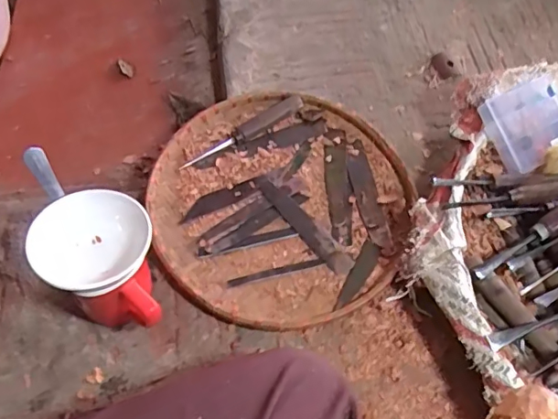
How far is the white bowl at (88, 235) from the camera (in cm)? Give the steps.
Endpoints: (24, 241), (151, 241)
Real size ≈ 10.9 cm
Size in pixels = 151 - 24 = 127 px
Focal length ≈ 520 px
Depth = focal length × real size / size in pixels = 520 × 10.9 / 127 = 44.6 cm
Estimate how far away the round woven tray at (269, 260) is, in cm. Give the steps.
Endpoints: (146, 200), (415, 200)
Real size ≈ 30.9 cm
Size in pixels = 415 - 146 = 269 px
Depth = focal length × real size / size in pixels = 520 × 30.9 / 269 = 59.7 cm
